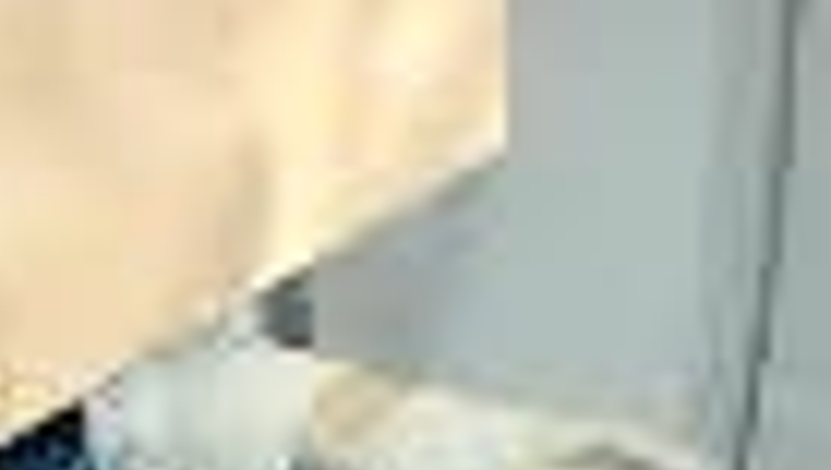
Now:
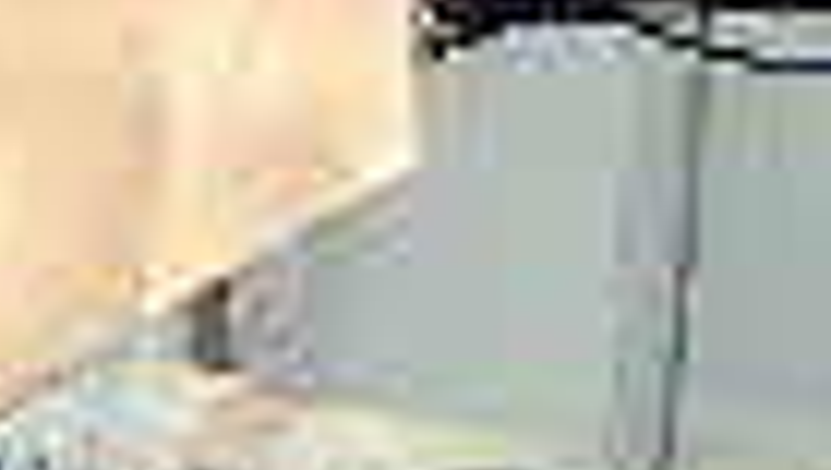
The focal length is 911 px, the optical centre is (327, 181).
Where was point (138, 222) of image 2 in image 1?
[251, 199]
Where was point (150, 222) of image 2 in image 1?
[264, 199]
